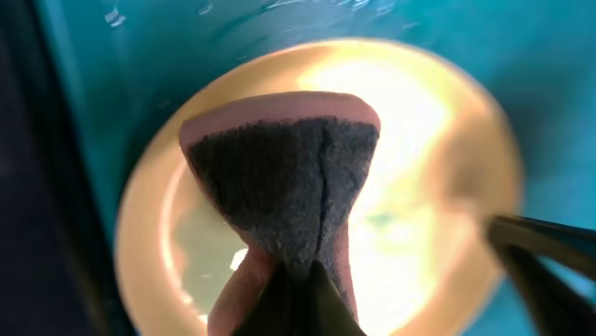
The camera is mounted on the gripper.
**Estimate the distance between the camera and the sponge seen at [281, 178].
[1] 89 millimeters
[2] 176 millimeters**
1

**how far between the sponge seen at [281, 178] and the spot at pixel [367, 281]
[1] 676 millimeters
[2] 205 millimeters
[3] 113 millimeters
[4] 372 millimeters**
3

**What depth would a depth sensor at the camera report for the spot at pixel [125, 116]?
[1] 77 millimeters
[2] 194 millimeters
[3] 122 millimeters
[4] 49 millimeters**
3

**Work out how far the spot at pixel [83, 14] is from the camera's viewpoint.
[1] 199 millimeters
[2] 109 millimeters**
2

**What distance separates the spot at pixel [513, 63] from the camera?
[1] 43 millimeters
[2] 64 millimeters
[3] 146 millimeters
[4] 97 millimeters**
3

